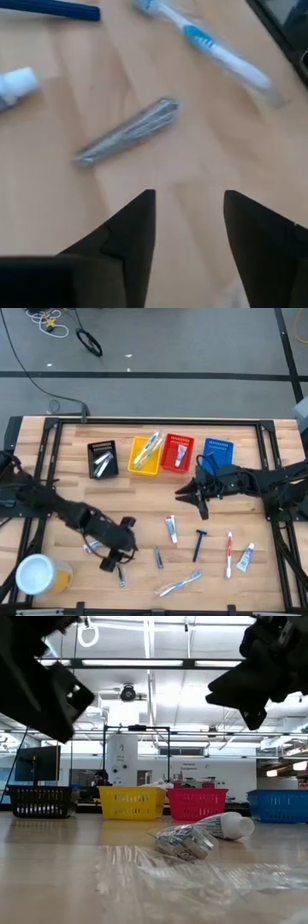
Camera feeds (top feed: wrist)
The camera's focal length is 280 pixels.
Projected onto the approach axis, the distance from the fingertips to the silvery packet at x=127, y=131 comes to ten centimetres.
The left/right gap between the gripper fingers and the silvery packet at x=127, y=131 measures four centimetres to the left.
